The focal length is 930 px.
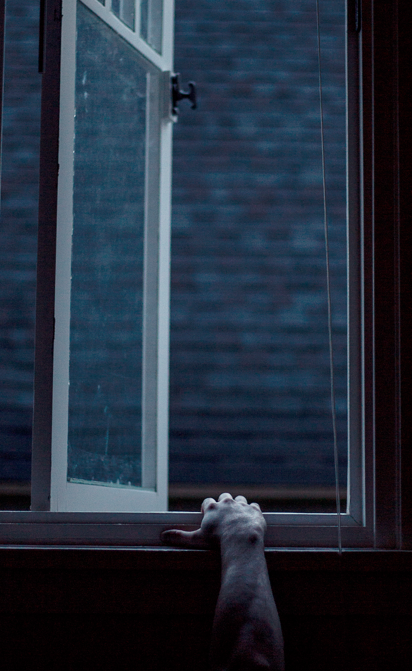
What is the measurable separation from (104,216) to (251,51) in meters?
3.05

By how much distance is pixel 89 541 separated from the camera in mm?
1704

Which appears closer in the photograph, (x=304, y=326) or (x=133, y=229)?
(x=133, y=229)

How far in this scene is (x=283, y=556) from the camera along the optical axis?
5.30ft

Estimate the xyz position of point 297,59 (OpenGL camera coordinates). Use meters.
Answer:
(0.49, 1.47, -4.86)

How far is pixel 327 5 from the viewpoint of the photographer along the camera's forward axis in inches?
191

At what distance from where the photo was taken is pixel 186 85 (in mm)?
4348

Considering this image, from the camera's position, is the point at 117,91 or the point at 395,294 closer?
the point at 395,294

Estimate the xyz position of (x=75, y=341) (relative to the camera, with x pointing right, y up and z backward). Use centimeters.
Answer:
(-27, -1, -194)

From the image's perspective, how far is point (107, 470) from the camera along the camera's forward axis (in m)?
2.07

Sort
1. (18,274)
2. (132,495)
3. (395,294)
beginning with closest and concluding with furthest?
(395,294) → (132,495) → (18,274)

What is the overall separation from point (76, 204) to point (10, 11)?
10.7ft

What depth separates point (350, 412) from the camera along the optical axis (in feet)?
5.76

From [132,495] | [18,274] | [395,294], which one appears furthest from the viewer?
[18,274]

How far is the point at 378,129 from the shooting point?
1.71 metres

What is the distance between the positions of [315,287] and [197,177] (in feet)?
2.70

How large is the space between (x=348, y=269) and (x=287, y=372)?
8.94 feet

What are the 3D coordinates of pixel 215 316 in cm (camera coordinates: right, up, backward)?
(5, 9, -455)

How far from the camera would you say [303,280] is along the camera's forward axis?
461 cm

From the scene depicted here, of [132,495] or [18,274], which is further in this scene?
[18,274]

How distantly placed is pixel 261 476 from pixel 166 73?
246cm

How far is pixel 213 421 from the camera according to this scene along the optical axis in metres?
4.49

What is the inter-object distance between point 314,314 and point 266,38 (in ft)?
4.99
